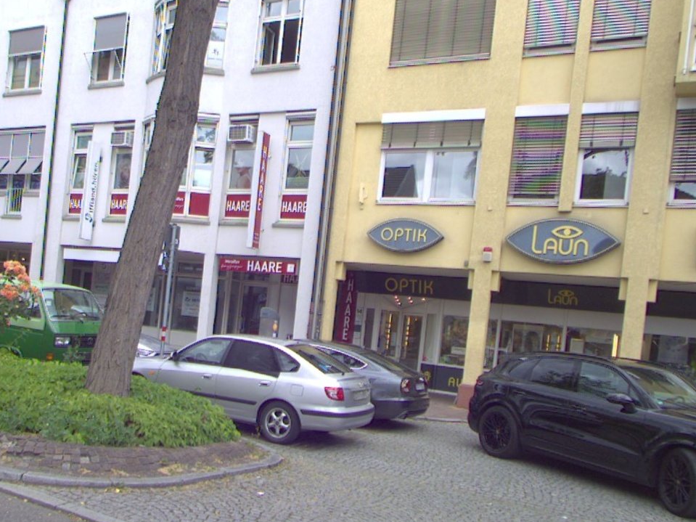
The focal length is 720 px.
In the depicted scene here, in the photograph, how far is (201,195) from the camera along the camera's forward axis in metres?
20.8

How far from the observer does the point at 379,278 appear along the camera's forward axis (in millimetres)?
20904

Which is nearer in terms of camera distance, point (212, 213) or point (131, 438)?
point (131, 438)

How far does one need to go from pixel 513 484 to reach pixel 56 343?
7670 mm

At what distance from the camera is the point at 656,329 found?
719 inches

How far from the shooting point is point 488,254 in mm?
17363

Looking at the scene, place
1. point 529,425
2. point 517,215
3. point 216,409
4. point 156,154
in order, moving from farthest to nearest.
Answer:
point 517,215, point 529,425, point 216,409, point 156,154

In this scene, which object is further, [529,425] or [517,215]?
[517,215]

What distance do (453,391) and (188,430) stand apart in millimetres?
13352

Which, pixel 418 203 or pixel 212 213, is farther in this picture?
pixel 212 213

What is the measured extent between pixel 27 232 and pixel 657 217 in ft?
62.0

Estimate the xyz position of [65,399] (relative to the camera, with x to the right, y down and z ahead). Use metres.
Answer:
(-2.99, 1.40, 7.20)

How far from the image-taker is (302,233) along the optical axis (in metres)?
19.5

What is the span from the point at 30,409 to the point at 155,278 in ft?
6.47

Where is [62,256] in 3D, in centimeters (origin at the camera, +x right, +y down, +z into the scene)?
(-951, -18, 2303)

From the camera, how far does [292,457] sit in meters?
9.15

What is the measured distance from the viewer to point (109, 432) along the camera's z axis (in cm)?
677

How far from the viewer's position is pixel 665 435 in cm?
921

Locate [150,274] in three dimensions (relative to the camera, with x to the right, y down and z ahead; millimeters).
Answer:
(-2211, 141, 7835)

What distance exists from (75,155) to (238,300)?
23.5ft

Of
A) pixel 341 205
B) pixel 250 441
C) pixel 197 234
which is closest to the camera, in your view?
pixel 250 441

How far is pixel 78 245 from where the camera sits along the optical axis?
22.7 meters

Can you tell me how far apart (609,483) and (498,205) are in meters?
8.30
